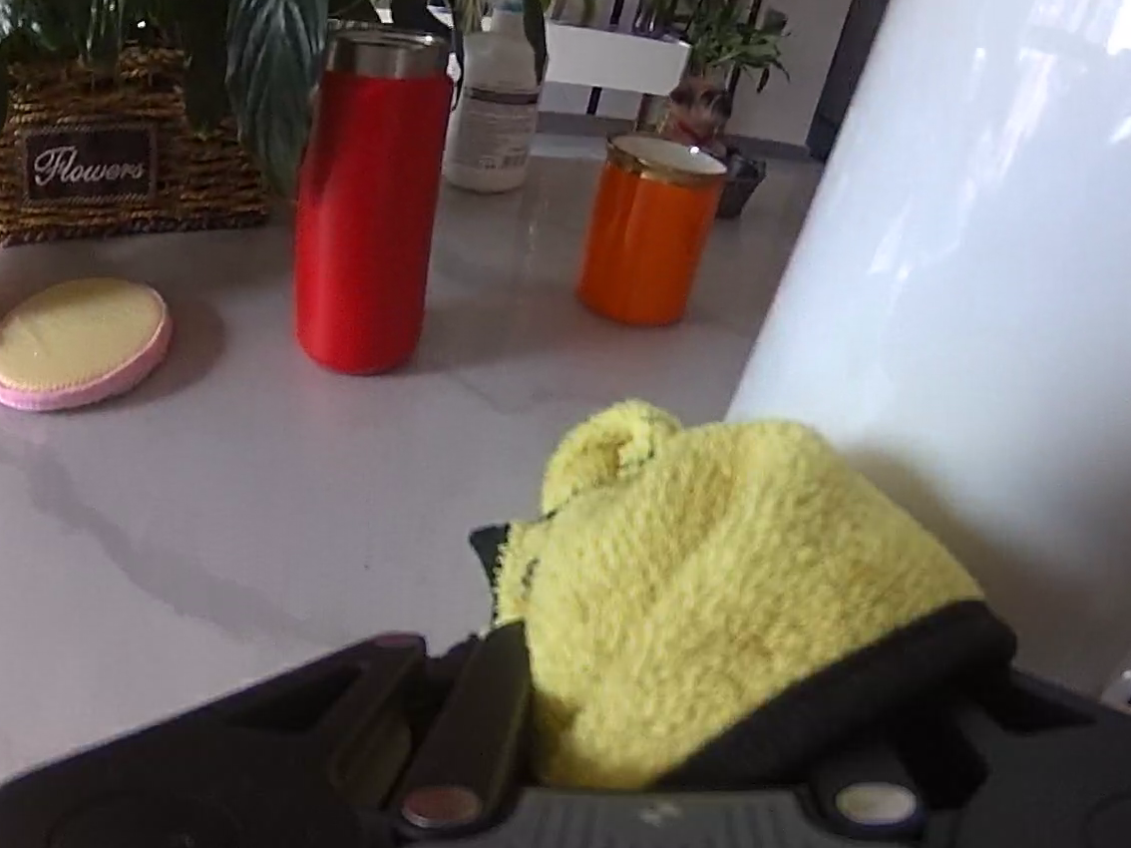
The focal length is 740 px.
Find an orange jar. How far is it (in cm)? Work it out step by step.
Location: (657, 200)
Opposite edges: (591, 218), (703, 246)
Apparent span = √((703 - 591)² + (246 - 218)²) = 115 px
Actual span ≈ 6.9 cm
Distance = focal length × actual span / apparent span = 740 × 6.9 / 115 = 44.4 cm
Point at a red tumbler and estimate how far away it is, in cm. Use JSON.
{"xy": [374, 154], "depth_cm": 27.5}
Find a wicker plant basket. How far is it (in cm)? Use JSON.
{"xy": [186, 177], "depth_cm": 38.6}
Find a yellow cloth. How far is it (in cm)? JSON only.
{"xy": [690, 573], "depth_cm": 8.6}
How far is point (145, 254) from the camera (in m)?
0.377
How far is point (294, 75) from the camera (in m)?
0.241
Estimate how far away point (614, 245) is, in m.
0.428
